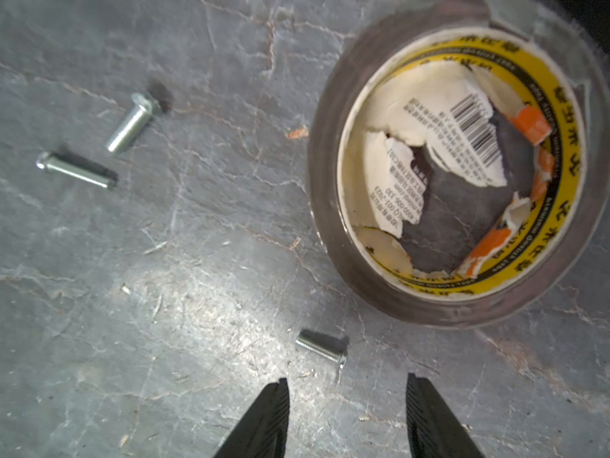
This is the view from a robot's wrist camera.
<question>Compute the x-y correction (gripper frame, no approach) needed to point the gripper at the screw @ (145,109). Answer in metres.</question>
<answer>left by 0.071 m and up by 0.083 m</answer>
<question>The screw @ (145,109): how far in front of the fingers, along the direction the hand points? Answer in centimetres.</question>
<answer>4.4 cm</answer>
